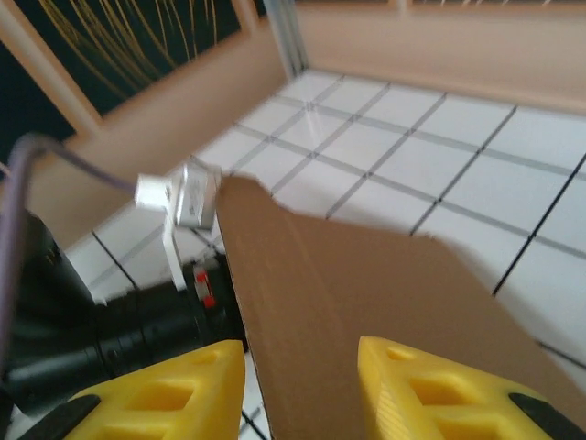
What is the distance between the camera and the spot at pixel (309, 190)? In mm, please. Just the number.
487
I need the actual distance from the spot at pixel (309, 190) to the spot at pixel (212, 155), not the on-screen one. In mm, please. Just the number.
218
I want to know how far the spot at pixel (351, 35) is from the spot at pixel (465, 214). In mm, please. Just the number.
425
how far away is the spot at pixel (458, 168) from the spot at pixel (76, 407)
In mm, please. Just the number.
456
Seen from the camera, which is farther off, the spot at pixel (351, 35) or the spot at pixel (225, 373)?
spot at pixel (351, 35)
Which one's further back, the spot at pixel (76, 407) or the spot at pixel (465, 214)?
spot at pixel (465, 214)
